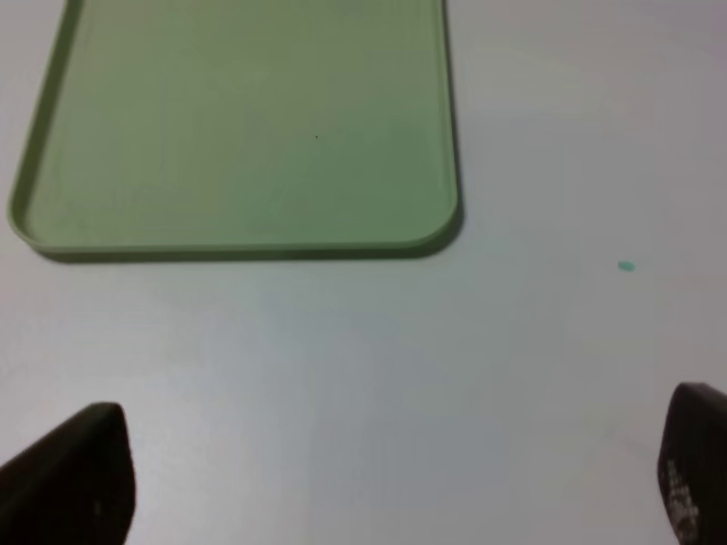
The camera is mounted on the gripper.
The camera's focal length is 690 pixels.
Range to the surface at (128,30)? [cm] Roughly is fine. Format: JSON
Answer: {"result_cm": 49}
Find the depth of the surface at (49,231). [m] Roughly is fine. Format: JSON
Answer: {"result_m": 0.41}
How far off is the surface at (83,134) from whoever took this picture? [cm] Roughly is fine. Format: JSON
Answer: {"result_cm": 45}
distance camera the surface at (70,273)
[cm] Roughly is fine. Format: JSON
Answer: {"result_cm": 40}
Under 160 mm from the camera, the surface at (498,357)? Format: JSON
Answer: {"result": false}
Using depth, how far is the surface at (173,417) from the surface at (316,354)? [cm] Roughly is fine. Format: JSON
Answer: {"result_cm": 8}
